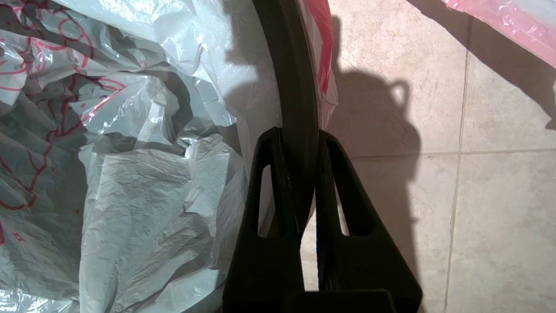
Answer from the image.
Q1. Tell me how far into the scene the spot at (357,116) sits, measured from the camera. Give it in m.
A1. 0.369m

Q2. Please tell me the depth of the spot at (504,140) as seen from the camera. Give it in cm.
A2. 36.1cm

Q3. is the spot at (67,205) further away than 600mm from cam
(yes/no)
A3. No

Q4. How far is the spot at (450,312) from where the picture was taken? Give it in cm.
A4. 47.1cm

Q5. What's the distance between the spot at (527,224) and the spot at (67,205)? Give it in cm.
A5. 49.5cm

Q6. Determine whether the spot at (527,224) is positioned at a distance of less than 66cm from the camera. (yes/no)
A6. Yes

